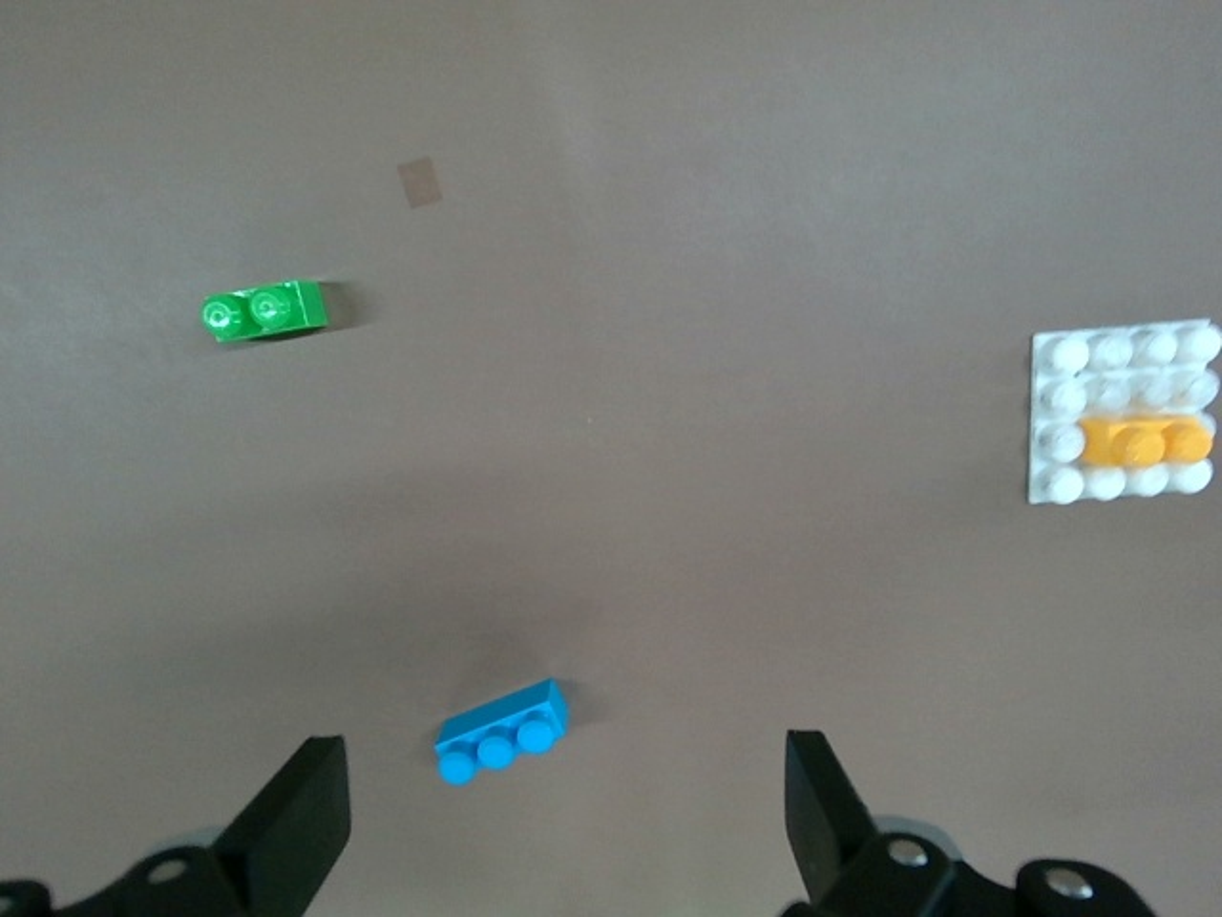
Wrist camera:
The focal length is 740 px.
Can the hand, opened 0.08 m, get around the blue brick at (501,730)? True or false?
true
How far is the yellow block at (1146,440) from me, looking through this camera?
0.49 m, roughly.
